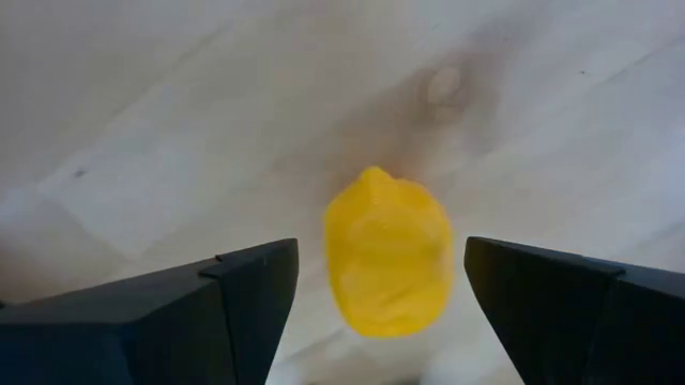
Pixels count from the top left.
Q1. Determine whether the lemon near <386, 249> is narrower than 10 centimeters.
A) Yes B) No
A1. A

